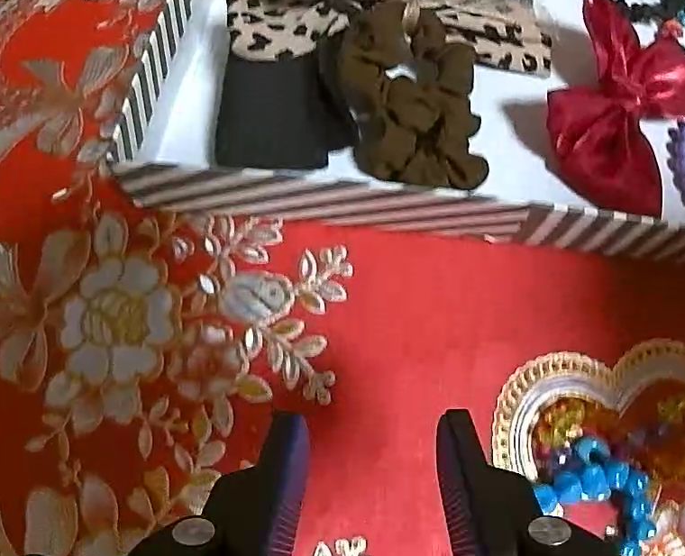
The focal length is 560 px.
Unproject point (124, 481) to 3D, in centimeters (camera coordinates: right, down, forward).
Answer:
(-7.8, 7.2, 17.7)

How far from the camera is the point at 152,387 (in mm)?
189

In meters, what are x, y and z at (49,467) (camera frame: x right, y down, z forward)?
(-0.110, 0.070, 0.178)

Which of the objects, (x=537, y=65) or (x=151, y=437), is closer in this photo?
(x=151, y=437)

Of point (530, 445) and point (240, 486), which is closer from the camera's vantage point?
point (240, 486)

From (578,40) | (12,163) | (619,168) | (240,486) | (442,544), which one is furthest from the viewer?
(578,40)

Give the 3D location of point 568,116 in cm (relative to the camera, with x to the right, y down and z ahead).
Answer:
(8.8, -6.4, 19.9)

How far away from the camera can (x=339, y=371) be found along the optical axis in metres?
0.19

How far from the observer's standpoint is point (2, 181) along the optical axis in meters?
0.22

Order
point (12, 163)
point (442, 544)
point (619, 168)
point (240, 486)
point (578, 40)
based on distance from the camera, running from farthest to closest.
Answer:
1. point (578, 40)
2. point (12, 163)
3. point (619, 168)
4. point (442, 544)
5. point (240, 486)

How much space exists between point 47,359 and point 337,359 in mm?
113

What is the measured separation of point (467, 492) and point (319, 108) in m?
0.15

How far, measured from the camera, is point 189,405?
0.613 feet

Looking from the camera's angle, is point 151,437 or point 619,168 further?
point 619,168

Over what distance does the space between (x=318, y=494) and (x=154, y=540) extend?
108 millimetres

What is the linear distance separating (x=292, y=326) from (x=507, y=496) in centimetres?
12.2

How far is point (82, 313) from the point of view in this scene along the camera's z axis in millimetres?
199

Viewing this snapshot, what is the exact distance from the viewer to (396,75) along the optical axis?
0.23m

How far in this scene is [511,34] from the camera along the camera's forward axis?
0.714 ft

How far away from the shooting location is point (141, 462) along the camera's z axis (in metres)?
0.18

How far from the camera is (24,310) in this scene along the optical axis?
0.20 metres

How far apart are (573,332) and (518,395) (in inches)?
1.31

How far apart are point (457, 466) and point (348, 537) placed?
0.299ft
